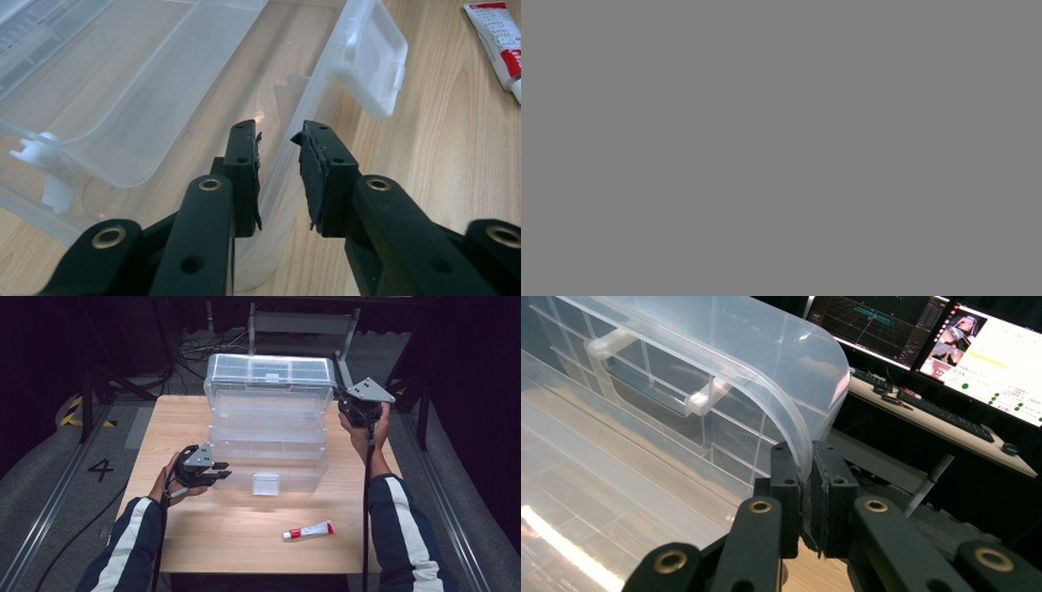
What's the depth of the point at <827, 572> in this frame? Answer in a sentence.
The depth is 0.39m.
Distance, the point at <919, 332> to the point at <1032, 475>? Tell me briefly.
approx 0.79m
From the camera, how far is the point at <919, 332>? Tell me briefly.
Maybe 1.32m.
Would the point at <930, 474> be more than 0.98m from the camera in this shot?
yes
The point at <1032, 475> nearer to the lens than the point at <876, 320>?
yes
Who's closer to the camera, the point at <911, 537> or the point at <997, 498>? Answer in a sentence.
The point at <911, 537> is closest.
